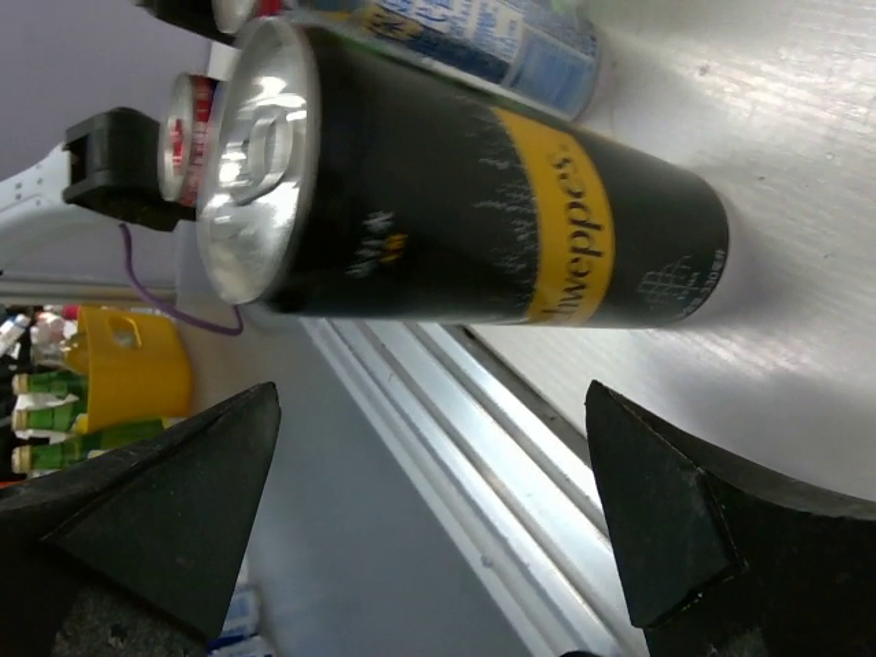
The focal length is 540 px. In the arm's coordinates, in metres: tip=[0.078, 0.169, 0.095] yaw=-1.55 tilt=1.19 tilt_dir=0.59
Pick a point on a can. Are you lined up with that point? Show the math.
Can: at (415, 195)
Spot straight below the gripper: (625, 377)
Offset right in the image ~ 0.046 m, ignoring height (the point only appears left of the landing spot because of the viewpoint)
Offset up in the image ~ 0.040 m
Image right, in the arm's axes = (cos(yaw), sin(yaw)) = (cos(-1.55), sin(-1.55)) = (0.021, -1.000)
Image up, in the arm's axes = (-sin(yaw), cos(yaw)) = (1.000, 0.021)
Move = offset right * image right + offset up * image up = 0.046 * (0.021, -1.000) + 0.040 * (1.000, 0.021) = (0.041, -0.045) m
New position = tip + move = (0.078, 0.169) + (0.041, -0.045) = (0.119, 0.124) m
Length of the move = sqrt(0.041**2 + (-0.045)**2) = 0.061 m
Lined up (within 0.02 m)? 0.061 >= 0.02, so no
